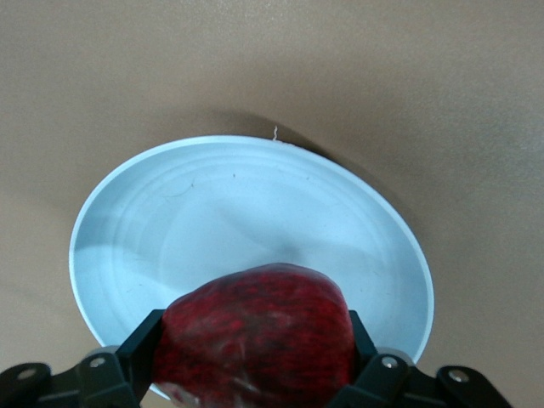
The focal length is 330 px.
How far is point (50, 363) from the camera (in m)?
0.269
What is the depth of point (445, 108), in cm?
14.8
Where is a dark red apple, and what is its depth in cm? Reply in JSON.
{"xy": [261, 337], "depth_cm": 11.7}
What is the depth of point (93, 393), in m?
0.090
